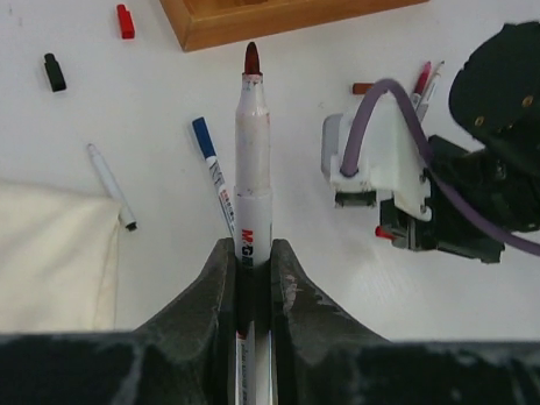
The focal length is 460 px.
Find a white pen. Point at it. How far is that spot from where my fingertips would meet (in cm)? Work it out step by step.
Where the fingertips would meet: pixel (254, 249), depth: about 14.9 cm
White pen: pixel (104, 170), depth: about 37.9 cm
Ahead = object depth - fingertip depth = 37.9 - 14.9 = 23.0 cm
Right of the fingertips: about -13.0 cm
Down from the fingertips: about -3.6 cm
Straight-line distance = sqrt(ahead^2 + right^2 + down^2) = sqrt(23.0^2 + (-13.0)^2 + (-3.6)^2) = 26.7 cm
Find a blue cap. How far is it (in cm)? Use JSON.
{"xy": [199, 126], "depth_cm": 41.5}
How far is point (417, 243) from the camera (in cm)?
28.1
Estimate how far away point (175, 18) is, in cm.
44.0
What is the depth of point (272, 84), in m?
0.467
